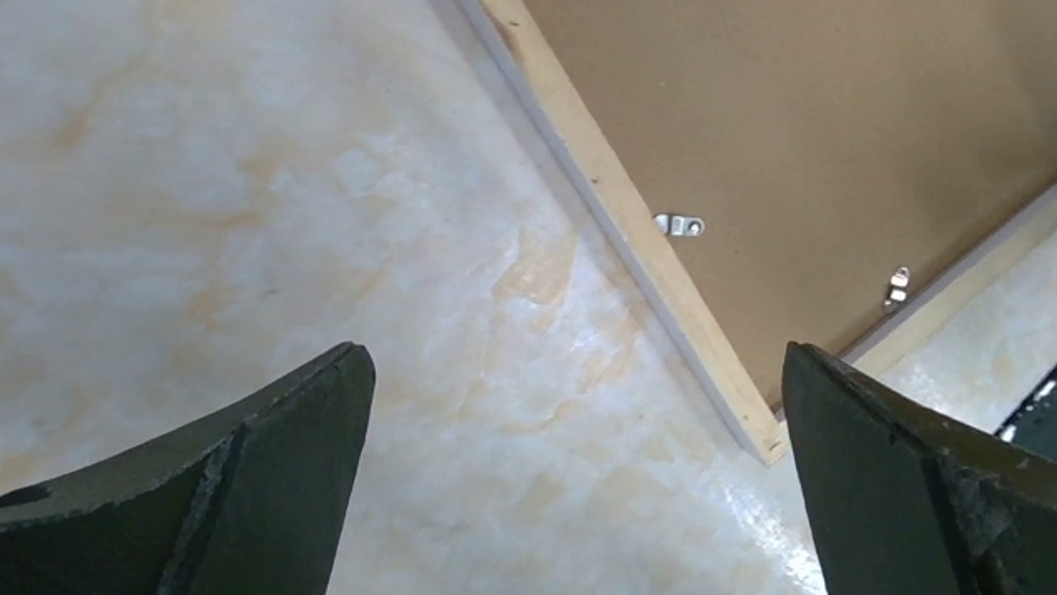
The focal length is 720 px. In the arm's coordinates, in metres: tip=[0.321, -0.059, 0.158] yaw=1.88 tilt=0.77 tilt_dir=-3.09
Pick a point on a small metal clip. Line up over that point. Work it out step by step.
Small metal clip: pixel (678, 225)
Spot straight below the gripper: (488, 269)
Error right in the image ≈ 0.079 m
Error up in the image ≈ 0.018 m
Image right, in the arm's axes = (cos(yaw), sin(yaw)) = (cos(1.88), sin(1.88)) = (-0.304, 0.953)
Image up, in the arm's axes = (-sin(yaw), cos(yaw)) = (-0.953, -0.304)
Move = error right × image right + error up × image up = 0.079 × (-0.304, 0.953) + 0.018 × (-0.953, -0.304) = (-0.041, 0.070) m
Target = tip + move = (0.321, -0.059) + (-0.041, 0.070) = (0.280, 0.011) m
Distance to move = √((-0.041)² + 0.070²) = 0.081 m
Already lined up (within 0.02 m)? 0.081 ≥ 0.02, so no
